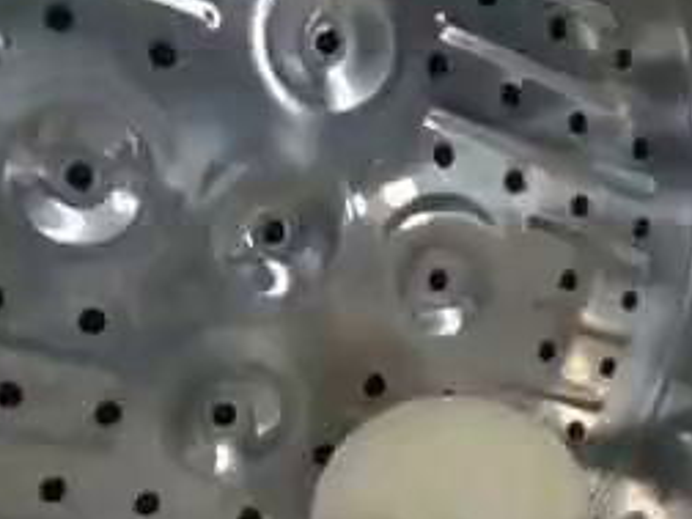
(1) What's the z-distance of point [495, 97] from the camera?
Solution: 26.2 centimetres
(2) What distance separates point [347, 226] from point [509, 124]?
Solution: 5.6 centimetres
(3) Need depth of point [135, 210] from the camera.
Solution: 23.3 centimetres
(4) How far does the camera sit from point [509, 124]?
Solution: 26.4 centimetres
